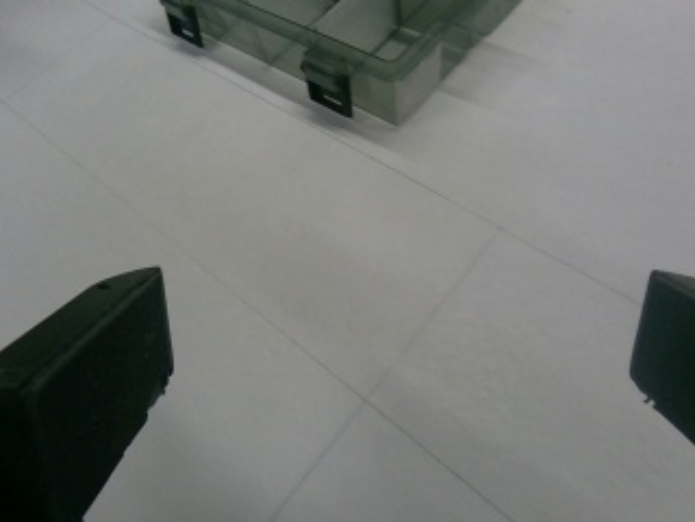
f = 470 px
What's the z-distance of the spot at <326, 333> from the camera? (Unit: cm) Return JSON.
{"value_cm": 19.5}
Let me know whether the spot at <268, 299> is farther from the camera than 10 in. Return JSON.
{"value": false}
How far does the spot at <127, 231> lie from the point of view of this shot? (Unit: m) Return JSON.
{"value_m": 0.239}
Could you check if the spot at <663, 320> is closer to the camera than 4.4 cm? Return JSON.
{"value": false}
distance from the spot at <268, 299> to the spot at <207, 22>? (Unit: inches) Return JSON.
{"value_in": 7.1}
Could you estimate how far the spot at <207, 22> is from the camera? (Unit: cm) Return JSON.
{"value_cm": 28.0}
